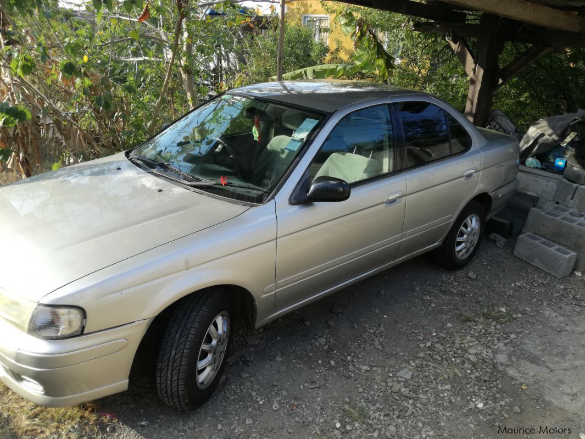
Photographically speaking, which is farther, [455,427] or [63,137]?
[63,137]

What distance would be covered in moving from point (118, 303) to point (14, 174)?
4.82 meters

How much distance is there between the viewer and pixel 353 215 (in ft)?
11.1

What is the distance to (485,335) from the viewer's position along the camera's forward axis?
153 inches

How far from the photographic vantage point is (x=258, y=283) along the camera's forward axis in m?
2.95

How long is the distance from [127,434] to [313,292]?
1467 mm

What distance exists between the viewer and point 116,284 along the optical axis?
2.35 m

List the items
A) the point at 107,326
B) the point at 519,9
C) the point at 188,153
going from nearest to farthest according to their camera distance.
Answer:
1. the point at 107,326
2. the point at 188,153
3. the point at 519,9

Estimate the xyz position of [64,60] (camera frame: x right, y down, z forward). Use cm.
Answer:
(-215, -150, 456)

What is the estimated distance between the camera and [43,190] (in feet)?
10.5

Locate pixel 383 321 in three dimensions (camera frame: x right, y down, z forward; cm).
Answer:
(75, 84, 398)

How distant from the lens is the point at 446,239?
4.52m

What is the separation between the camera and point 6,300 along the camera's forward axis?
7.74 ft

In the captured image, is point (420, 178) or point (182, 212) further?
point (420, 178)

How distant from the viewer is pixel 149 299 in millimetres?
2457

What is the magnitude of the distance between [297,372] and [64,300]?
170cm

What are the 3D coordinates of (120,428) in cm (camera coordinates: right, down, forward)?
(-99, 120, 279)

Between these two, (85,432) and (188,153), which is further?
(188,153)

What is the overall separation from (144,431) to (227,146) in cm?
192

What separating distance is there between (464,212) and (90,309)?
3412mm

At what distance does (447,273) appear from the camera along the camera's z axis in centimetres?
479

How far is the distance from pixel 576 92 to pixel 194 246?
805 cm

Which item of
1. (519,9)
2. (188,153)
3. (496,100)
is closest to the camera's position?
(188,153)
